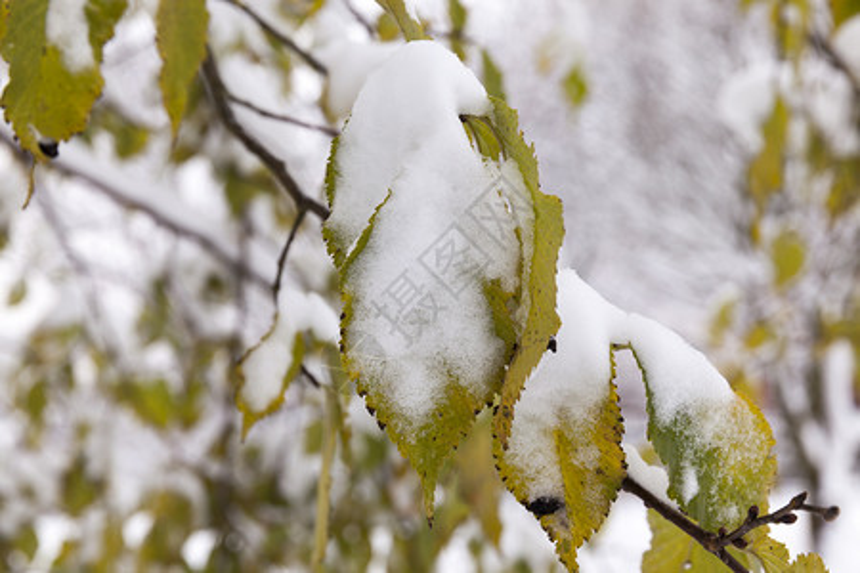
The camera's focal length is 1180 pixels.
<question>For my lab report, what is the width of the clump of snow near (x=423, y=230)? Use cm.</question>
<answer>3.5</answer>
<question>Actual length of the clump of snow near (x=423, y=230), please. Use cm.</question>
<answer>7.4</answer>
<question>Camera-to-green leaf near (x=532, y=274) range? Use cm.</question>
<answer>22.0</answer>
